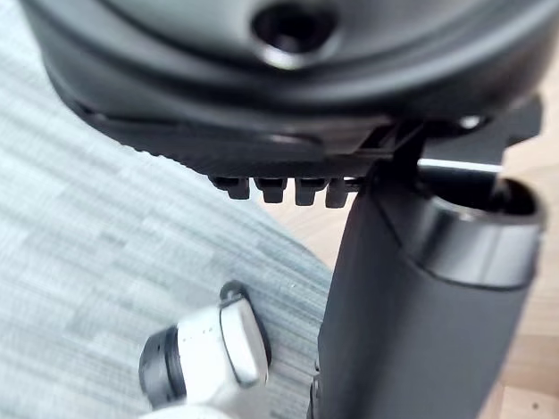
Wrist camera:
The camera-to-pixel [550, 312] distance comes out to 29.2 cm.
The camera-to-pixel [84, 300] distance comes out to 48.5 cm.
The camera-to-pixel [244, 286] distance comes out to 57.7 cm.
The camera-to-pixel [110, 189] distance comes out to 54.2 cm.
